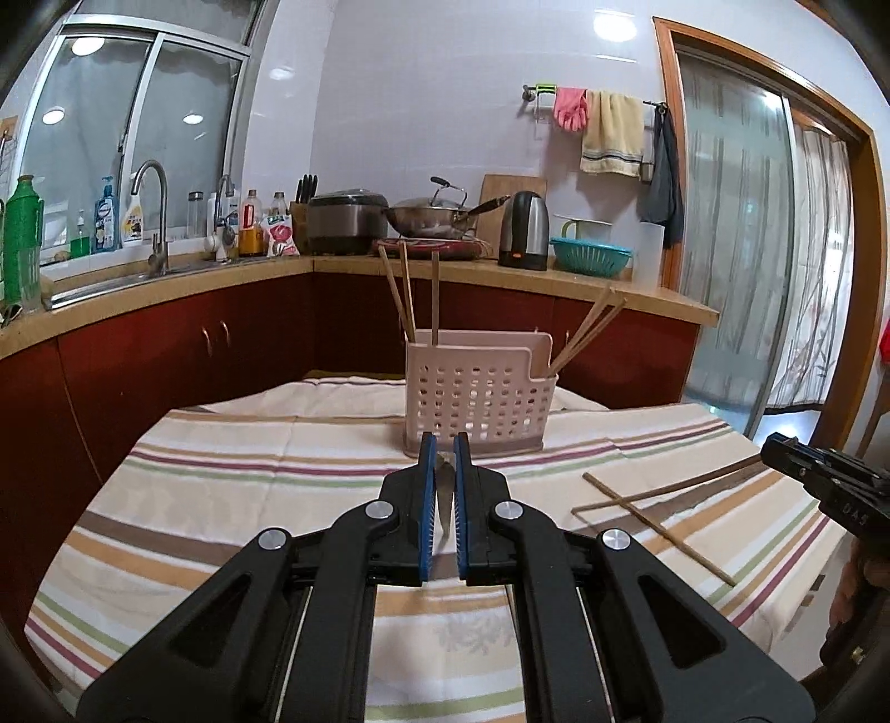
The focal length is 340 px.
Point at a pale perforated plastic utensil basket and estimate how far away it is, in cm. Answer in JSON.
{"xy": [483, 385], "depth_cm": 38.4}
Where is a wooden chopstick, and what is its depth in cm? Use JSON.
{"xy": [659, 528], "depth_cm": 28.3}
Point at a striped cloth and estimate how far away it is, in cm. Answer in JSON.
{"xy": [214, 475], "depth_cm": 32.1}
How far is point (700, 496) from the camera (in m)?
0.326
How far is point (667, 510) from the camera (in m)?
0.311
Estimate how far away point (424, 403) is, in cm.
39.0
